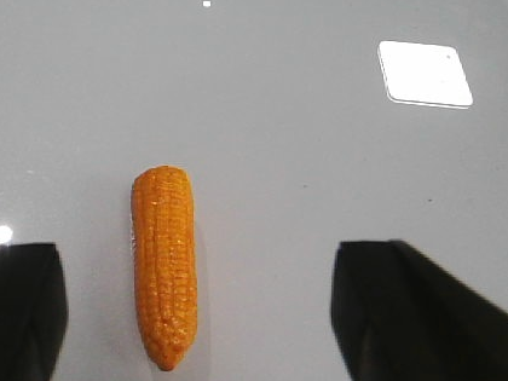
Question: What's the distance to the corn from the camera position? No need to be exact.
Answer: 37 cm.

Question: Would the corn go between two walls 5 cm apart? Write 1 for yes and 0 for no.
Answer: 1

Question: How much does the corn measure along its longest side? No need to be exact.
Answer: 13 cm.

